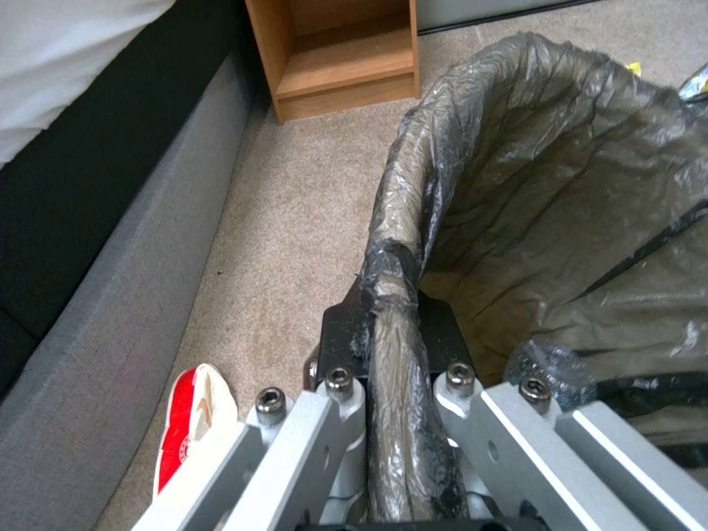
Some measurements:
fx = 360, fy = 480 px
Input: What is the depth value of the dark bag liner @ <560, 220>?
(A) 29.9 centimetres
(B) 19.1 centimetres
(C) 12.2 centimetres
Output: B
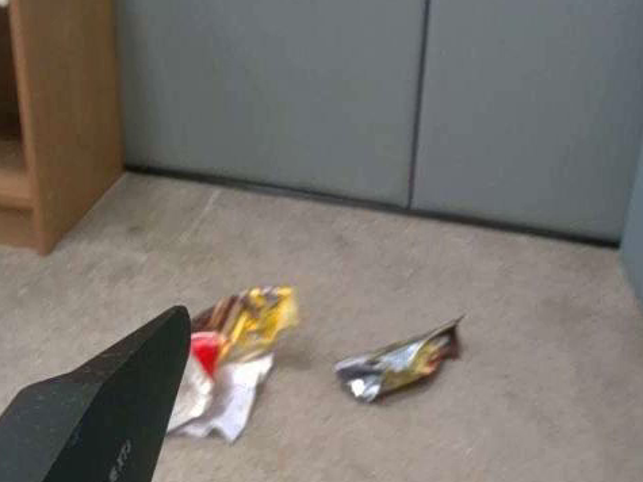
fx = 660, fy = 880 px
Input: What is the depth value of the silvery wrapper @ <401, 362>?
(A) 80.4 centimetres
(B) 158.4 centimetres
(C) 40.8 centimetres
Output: A
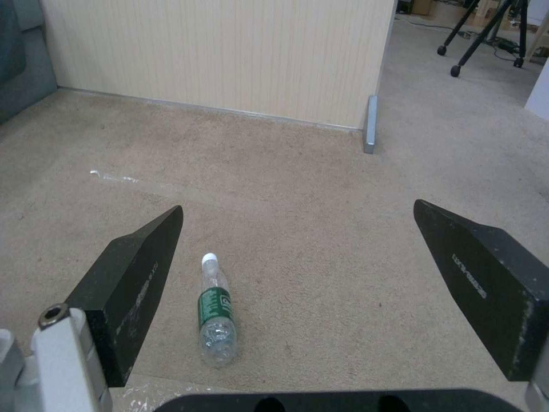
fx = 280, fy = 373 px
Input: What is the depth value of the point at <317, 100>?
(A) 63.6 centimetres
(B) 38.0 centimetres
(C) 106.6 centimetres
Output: C
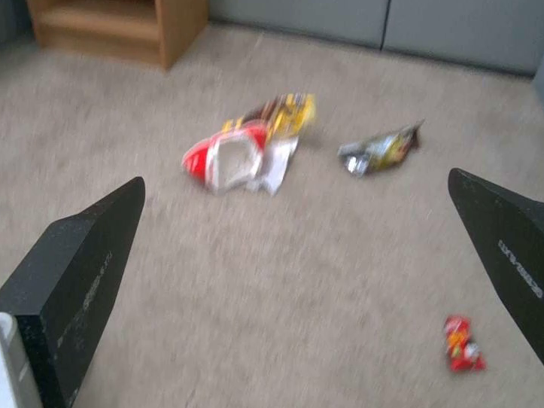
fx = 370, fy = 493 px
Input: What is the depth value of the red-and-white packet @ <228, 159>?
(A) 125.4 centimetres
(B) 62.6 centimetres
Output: B
